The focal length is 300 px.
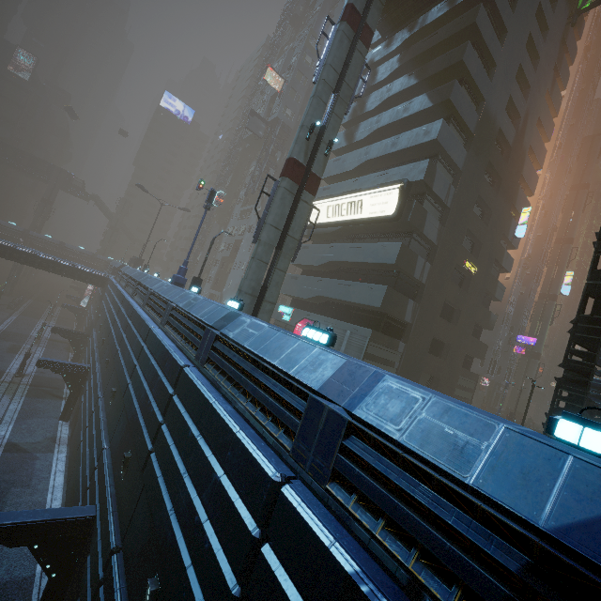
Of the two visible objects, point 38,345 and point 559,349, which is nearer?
point 38,345

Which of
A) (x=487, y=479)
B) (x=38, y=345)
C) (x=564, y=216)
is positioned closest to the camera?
(x=487, y=479)

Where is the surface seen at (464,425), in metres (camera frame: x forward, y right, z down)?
(3.96, 2.16, 1.65)

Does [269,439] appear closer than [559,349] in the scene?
Yes

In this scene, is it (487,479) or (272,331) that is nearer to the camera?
(487,479)

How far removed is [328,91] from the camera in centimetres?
1577

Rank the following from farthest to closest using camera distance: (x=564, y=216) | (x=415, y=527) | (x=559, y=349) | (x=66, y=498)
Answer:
(x=559, y=349)
(x=564, y=216)
(x=66, y=498)
(x=415, y=527)

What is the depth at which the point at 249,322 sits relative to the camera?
9.33m

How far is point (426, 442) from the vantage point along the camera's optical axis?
3975 mm

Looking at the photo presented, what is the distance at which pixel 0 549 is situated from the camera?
1392cm

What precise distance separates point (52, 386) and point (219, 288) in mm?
26264

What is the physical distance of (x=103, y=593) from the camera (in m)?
8.74

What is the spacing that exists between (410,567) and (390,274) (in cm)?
1897

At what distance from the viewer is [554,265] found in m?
45.4

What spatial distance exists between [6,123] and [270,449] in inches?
4181

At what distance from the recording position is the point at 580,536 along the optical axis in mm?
2705

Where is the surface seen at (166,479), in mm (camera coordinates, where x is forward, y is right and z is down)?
(8008, -3566, 4767)

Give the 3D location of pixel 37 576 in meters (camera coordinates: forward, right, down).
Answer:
(13.39, -11.74, 12.28)

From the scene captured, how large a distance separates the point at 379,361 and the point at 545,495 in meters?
17.2

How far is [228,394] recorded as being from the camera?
25.6 ft

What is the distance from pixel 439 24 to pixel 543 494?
33715 millimetres

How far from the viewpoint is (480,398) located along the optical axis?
38.5m

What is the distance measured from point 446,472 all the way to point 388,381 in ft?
5.49
